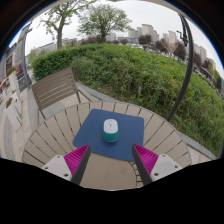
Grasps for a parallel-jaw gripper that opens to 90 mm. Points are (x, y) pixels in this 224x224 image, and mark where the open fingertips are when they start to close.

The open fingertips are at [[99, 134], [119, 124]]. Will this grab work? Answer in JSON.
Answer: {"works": true}

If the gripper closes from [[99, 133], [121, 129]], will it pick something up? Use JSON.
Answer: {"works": true}

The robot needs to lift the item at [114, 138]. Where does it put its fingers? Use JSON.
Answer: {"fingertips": [[101, 130], [120, 131]]}

